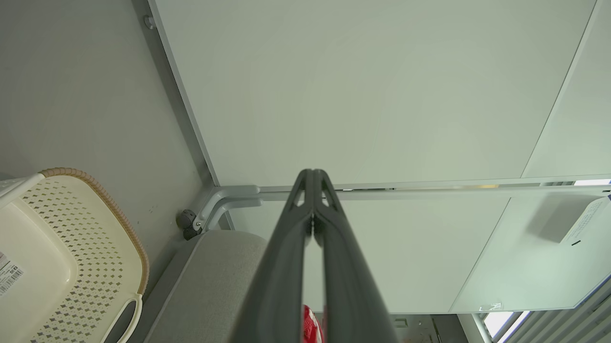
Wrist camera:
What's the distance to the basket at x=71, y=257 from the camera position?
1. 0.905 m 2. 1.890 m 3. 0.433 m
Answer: 3. 0.433 m
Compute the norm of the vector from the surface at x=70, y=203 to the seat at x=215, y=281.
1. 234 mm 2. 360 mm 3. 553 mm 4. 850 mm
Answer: 2. 360 mm
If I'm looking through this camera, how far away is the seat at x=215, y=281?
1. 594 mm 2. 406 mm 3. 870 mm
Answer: 1. 594 mm
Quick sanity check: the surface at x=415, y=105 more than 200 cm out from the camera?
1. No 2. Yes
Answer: 1. No
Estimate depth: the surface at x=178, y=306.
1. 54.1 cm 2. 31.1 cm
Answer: 1. 54.1 cm
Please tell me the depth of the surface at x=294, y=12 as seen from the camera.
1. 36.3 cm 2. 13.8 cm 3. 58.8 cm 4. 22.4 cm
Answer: 3. 58.8 cm
